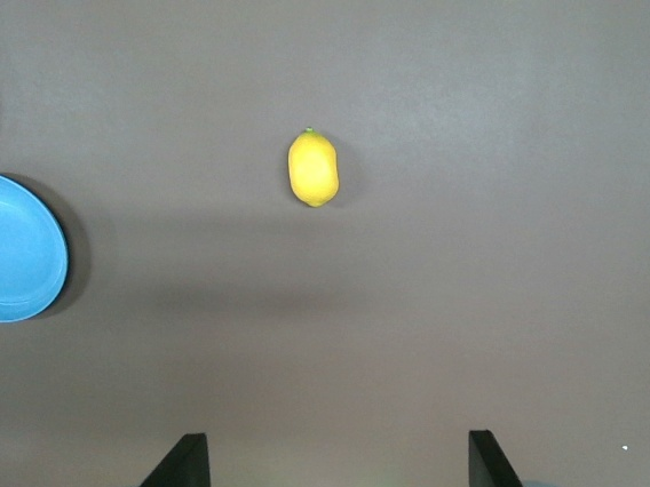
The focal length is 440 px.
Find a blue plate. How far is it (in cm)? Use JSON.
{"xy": [34, 254], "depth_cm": 57.2}
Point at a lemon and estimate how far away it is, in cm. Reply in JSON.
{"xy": [311, 159], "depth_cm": 50.9}
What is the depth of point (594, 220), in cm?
58.7
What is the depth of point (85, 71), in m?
0.529
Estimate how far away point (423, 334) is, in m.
0.624
